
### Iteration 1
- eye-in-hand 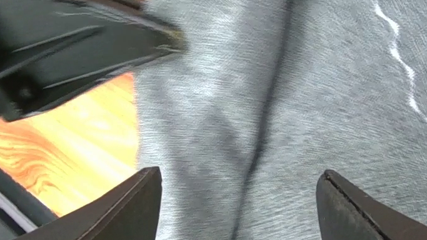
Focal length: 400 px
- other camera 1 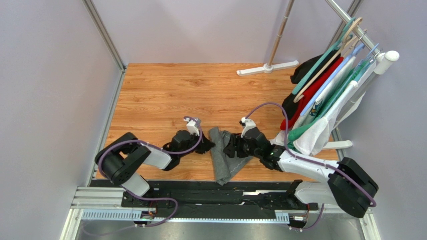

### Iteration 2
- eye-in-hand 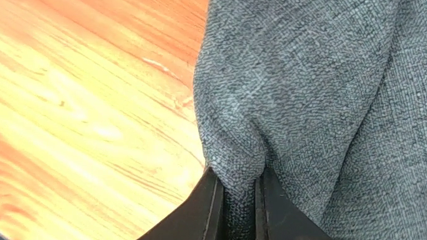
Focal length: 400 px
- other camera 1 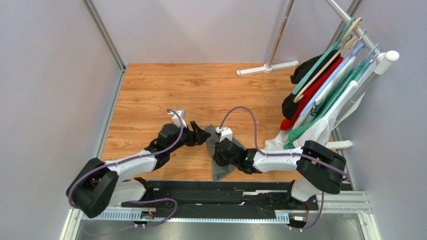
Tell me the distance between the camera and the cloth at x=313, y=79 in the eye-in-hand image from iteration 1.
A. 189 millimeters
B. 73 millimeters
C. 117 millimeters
A.
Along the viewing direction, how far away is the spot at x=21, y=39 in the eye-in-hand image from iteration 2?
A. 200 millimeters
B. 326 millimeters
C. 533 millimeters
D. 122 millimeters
A.
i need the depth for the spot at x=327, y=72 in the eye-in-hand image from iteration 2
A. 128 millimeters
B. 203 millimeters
A.
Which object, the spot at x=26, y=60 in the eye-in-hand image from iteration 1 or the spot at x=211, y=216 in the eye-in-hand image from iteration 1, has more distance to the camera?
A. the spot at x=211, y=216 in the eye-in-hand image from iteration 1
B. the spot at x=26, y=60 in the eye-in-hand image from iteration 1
A.
